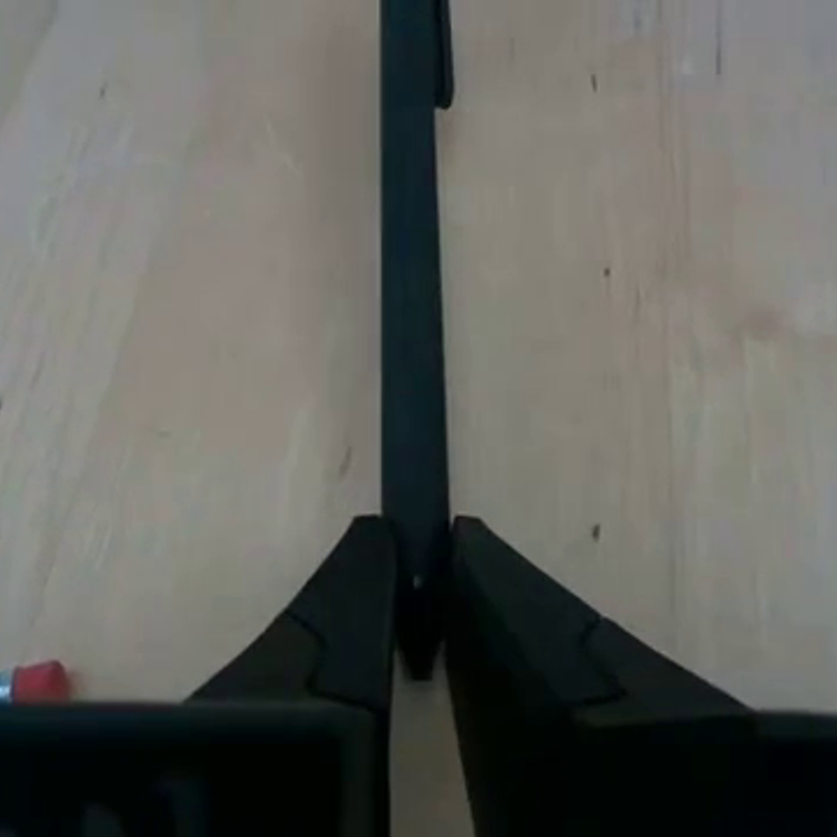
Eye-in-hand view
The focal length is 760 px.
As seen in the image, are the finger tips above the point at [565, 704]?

yep

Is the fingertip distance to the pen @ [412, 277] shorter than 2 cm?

nope

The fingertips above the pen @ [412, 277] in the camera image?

nope

